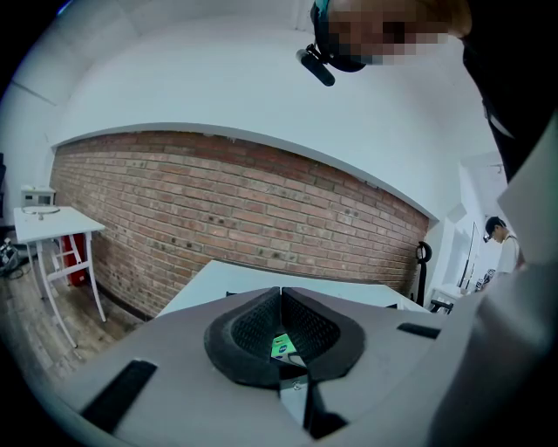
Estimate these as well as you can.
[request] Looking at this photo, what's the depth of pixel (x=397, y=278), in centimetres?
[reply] Roughly 89.3 centimetres
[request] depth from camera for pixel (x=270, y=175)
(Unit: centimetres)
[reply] Roughly 68.3 centimetres
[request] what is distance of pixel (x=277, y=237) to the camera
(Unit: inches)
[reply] Roughly 28.1 inches
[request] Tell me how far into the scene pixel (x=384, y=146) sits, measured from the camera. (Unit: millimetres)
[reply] Roughly 627 millimetres
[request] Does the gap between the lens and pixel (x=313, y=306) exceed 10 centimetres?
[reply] No
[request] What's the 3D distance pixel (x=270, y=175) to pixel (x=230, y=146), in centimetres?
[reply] Roughly 28.1 centimetres
